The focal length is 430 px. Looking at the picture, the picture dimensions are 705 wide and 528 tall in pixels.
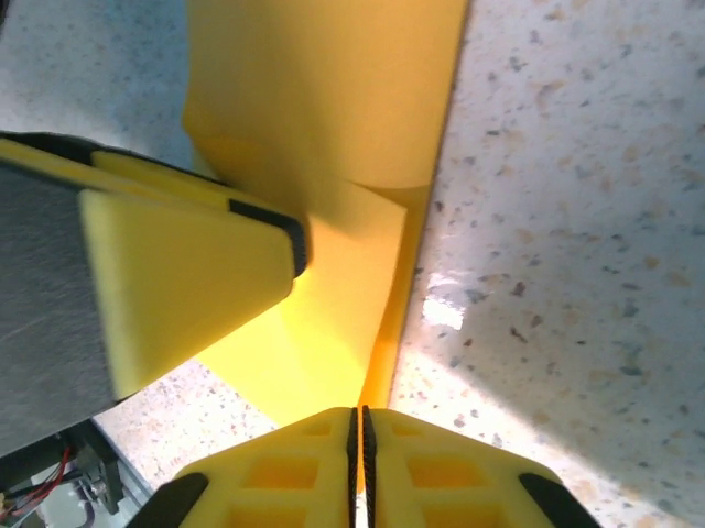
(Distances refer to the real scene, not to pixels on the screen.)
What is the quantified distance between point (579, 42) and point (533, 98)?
0.035 ft

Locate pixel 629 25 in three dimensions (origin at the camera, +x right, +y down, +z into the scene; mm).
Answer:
(42, -37, 65)

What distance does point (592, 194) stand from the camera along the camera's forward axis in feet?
0.246

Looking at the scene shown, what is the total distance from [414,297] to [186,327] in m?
0.053

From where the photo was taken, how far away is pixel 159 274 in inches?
2.90

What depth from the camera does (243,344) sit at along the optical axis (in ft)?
0.529

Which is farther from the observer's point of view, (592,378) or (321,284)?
(321,284)

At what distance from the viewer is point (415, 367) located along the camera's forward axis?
0.366ft

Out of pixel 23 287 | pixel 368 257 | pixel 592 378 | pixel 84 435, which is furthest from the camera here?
pixel 84 435

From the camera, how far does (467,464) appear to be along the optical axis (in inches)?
2.66

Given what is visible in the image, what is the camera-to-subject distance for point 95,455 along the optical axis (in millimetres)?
334

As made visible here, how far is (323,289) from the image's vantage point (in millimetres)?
124

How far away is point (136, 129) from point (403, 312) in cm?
13.7

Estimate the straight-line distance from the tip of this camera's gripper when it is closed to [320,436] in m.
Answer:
0.020

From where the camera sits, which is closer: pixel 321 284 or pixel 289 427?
pixel 289 427

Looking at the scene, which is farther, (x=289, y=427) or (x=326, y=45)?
(x=326, y=45)

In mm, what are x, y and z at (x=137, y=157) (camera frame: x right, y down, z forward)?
(-64, -32, 126)

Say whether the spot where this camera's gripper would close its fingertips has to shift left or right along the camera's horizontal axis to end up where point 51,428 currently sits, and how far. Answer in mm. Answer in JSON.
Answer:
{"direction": "left", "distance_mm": 52}

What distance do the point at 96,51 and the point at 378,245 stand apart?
15.7 centimetres

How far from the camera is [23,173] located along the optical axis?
0.198 ft

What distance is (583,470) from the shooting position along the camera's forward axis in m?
0.090

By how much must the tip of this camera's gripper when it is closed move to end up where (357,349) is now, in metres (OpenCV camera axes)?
(0.000, -0.012, 0.029)

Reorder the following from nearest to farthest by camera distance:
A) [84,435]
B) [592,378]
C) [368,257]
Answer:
[592,378], [368,257], [84,435]

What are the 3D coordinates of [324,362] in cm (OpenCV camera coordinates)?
(-0.9, 2.9, 13.3)

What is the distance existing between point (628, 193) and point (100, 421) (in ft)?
1.261

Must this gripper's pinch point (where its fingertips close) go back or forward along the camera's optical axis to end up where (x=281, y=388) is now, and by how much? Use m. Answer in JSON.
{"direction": "forward", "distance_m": 0.060}

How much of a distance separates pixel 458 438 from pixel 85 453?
0.391 meters
